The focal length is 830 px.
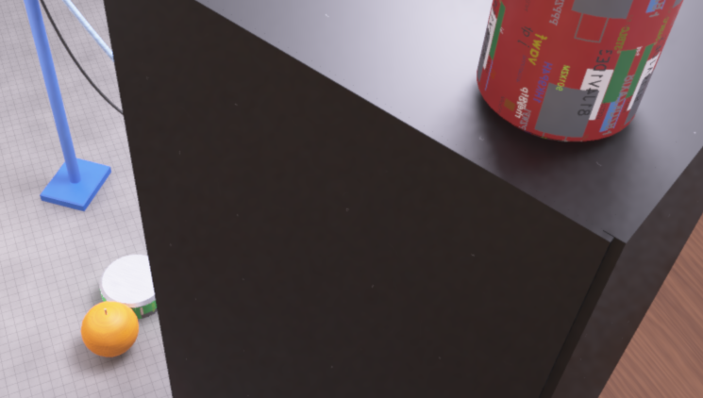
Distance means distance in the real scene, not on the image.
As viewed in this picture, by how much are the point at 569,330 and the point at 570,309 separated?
14 mm

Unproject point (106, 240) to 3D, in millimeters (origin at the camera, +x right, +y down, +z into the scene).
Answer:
(-336, 58, 1143)

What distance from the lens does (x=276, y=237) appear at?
0.525 metres

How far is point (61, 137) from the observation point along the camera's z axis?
112.6 cm

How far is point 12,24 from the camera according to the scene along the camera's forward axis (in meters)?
1.458

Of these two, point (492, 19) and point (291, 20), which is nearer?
point (492, 19)

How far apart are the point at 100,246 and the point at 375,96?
82.6 centimetres

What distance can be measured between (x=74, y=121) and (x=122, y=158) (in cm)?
11.8

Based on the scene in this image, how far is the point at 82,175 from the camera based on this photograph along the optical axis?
1.203 m

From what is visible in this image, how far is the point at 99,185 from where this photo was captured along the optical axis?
120.1cm

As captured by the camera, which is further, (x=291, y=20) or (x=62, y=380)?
(x=62, y=380)

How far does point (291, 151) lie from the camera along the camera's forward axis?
46.1 centimetres

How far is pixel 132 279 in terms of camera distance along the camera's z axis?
3.474 ft

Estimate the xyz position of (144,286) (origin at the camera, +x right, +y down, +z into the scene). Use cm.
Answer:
(-26.1, 11.0, 105.3)

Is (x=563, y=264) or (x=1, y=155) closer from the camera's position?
(x=563, y=264)

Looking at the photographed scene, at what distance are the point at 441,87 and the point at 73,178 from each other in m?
0.894

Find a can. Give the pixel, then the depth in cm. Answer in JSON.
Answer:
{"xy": [129, 285], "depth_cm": 105.2}

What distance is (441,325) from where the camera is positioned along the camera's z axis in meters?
0.460
